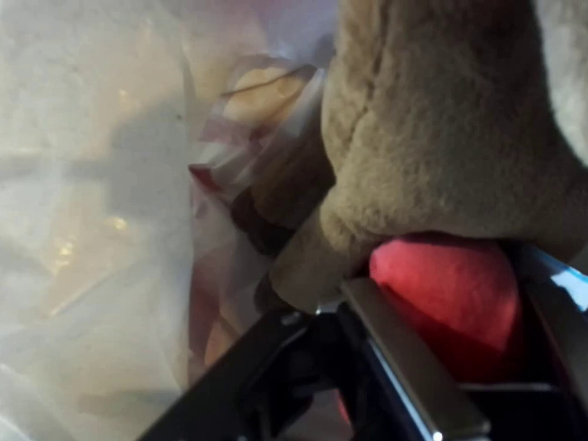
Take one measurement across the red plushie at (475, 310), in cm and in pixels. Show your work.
True size: about 4.2 cm
Endpoints: (412, 236), (522, 366)
Size in pixels = sqrt((522 - 412)^2 + (366 - 236)^2) = 170 px
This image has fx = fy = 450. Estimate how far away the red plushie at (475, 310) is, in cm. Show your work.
Distance from the camera = focal length * true size / size in pixels = 450 * 4.2 / 170 = 11.1 cm
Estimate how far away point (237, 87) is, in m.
0.166
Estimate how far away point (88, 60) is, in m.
0.129
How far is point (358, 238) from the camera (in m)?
0.116
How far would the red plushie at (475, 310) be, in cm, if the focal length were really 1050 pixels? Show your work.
Distance from the camera = focal length * true size / size in pixels = 1050 * 4.2 / 170 = 25.9 cm
